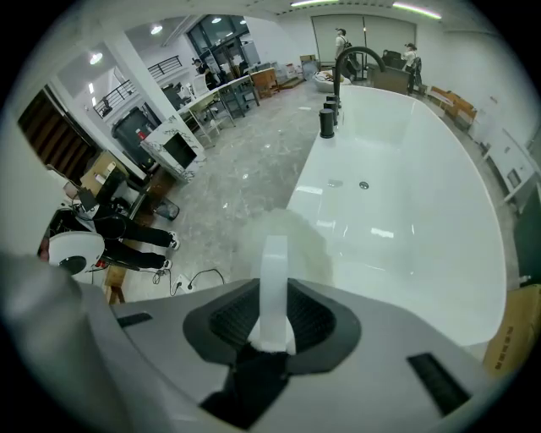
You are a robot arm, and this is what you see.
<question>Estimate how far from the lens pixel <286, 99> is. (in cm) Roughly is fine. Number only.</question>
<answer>227</answer>
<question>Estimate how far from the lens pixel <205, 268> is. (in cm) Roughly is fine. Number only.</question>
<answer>89</answer>
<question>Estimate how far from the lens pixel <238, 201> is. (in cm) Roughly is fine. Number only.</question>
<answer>111</answer>
